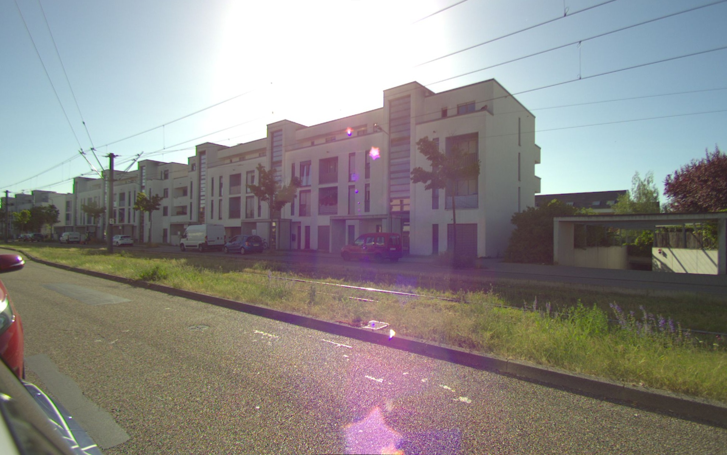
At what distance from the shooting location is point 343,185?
33762 millimetres

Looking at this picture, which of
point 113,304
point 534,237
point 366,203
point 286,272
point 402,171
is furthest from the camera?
point 366,203

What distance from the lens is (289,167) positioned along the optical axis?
3869cm

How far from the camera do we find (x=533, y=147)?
34592 millimetres

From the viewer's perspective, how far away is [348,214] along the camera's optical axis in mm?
33383

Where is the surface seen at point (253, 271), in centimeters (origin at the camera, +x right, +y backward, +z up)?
(-418, -1519, -176)

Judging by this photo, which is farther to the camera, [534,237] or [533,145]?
[533,145]

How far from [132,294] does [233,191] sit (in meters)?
38.0

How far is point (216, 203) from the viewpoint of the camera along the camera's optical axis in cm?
4750

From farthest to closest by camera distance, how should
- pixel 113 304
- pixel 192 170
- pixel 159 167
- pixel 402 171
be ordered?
pixel 159 167 → pixel 192 170 → pixel 402 171 → pixel 113 304

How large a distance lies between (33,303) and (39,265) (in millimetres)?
12747

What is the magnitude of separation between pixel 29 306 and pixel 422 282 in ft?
32.1

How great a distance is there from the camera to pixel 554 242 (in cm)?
2172

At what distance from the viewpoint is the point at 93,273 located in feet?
43.1

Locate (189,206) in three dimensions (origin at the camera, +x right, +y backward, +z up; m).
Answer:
(-23.20, -51.97, 2.61)

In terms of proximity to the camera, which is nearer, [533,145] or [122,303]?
[122,303]

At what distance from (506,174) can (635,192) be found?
1312 inches

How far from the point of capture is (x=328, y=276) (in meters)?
13.7

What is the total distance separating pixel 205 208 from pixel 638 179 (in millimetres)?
56681

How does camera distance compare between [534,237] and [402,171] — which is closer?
[534,237]

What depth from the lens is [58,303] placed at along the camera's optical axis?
7.91m

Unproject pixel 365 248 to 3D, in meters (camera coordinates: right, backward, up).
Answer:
(0.43, -22.33, -1.30)

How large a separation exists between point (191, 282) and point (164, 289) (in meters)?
0.80
